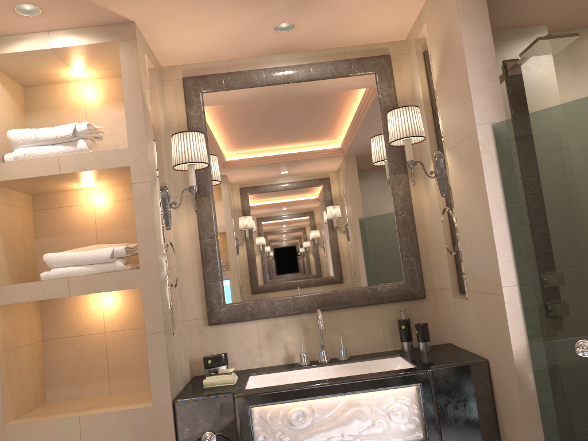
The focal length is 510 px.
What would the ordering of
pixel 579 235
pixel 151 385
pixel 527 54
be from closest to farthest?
pixel 151 385 < pixel 527 54 < pixel 579 235

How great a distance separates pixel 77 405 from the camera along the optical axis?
7.49ft

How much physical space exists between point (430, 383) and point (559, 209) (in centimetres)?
314

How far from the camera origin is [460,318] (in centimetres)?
244

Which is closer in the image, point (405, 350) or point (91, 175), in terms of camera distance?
point (91, 175)

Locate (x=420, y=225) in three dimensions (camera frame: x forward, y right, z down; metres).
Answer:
(2.69, 0.67, 0.03)

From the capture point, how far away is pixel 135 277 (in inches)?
84.4

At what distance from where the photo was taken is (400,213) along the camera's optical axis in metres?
2.66

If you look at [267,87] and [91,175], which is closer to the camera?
[91,175]

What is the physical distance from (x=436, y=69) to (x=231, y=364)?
1.75 metres

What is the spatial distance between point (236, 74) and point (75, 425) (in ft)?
6.00

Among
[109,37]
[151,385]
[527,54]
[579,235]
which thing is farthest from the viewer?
[579,235]

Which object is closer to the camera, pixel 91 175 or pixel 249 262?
pixel 91 175

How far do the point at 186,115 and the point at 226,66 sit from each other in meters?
0.35

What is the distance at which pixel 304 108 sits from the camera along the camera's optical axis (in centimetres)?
272

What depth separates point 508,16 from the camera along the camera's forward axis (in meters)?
2.66

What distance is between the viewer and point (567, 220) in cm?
450

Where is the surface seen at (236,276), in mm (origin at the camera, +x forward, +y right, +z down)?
(2626, -295, 289)

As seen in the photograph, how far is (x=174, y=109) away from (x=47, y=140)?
713 mm

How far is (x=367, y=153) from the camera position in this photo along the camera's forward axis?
106 inches

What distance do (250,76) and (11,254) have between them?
145 centimetres

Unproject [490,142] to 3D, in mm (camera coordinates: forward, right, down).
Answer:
(1979, 764, -302)

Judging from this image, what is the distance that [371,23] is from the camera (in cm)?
255
